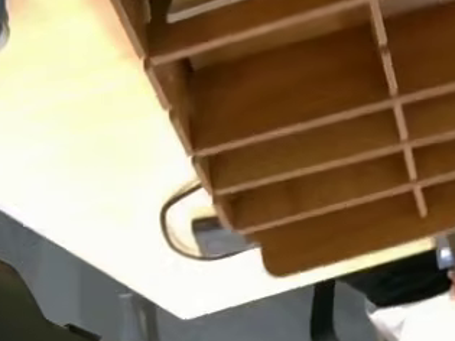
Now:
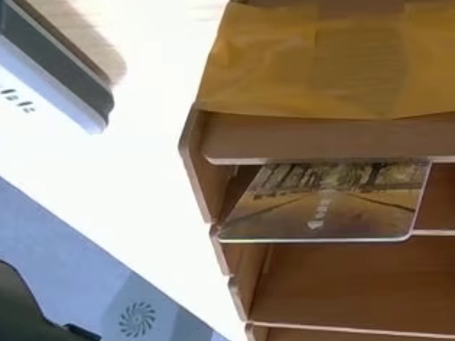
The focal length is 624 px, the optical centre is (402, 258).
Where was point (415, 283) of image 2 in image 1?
[319, 83]
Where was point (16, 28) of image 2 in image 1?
out of view
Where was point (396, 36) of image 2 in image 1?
out of view
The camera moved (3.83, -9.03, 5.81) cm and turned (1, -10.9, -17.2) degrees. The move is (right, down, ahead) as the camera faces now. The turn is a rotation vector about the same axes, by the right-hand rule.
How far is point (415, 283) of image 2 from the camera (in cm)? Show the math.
In image 1: (319, 83)
Lens distortion: small
Without the rotation = (319, 83) rotated by (-1, 10.9, 17.2) degrees = (490, 96)
Parallax in y = 96 - 283 = -187 px
Pixels from centre = 96 - 258 = -162 px
Depth = (focal length × move down - pixels from centre × move ahead) / parallax = (624 × (-9.03) - (-162) × 5.81) / (-187) = (-5634.72 - (-941.22)) / (-187) = -4693.5 / (-187) = 25.1 cm
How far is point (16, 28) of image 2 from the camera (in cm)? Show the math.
In image 1: out of view, so can't triangulate
Depth by eye ≈ 23.7 cm
